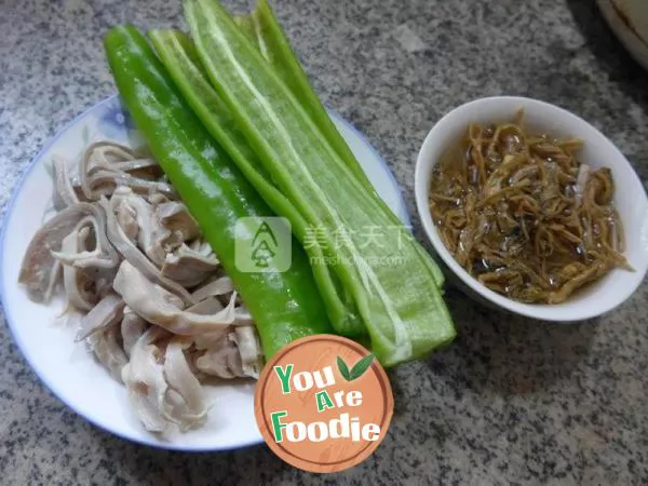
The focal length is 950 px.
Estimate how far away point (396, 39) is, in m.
0.627
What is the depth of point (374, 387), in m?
0.411
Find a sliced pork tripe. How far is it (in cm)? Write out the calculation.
Position in the image: (166, 309)
Edge pixels: (113, 283), (225, 331)
Size in pixels = sqrt((225 - 113)^2 + (331 - 283)^2) = 122 px
True size ≈ 5.5 cm
Distance = focal length * true size / size in pixels = 950 * 5.5 / 122 = 42.8 cm
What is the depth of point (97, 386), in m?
0.439
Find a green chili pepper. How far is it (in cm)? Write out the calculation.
Position in the image: (214, 191)
Edge pixels: (110, 32), (305, 334)
Size in pixels = sqrt((305 - 110)^2 + (334 - 32)^2) = 359 px
True size ≈ 17.7 cm
Distance = focal length * true size / size in pixels = 950 * 17.7 / 359 = 46.8 cm
